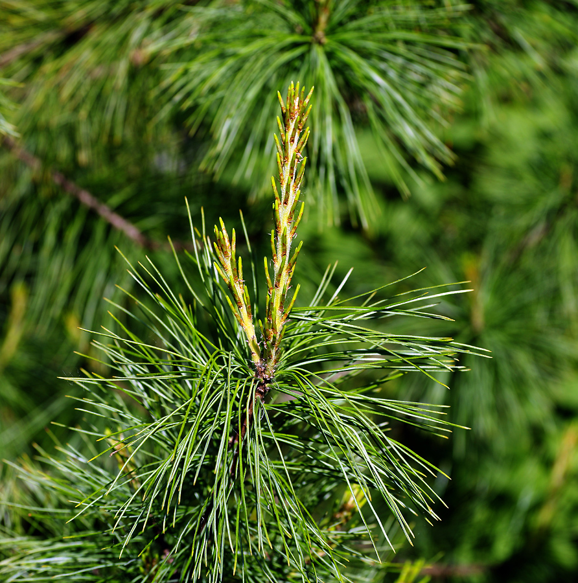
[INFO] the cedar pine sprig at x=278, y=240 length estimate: 12 cm
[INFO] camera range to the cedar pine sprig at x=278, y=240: 28 cm
